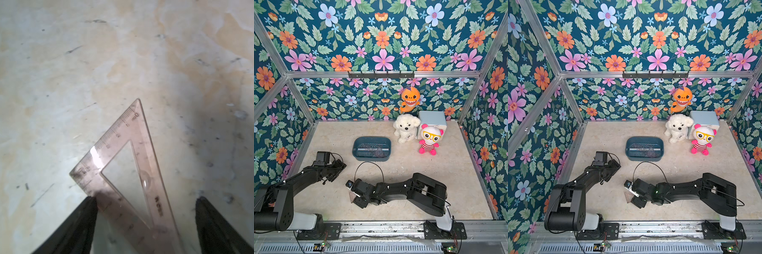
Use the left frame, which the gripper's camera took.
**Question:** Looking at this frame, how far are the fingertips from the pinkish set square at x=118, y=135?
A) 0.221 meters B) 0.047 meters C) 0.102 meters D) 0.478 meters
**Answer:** B) 0.047 meters

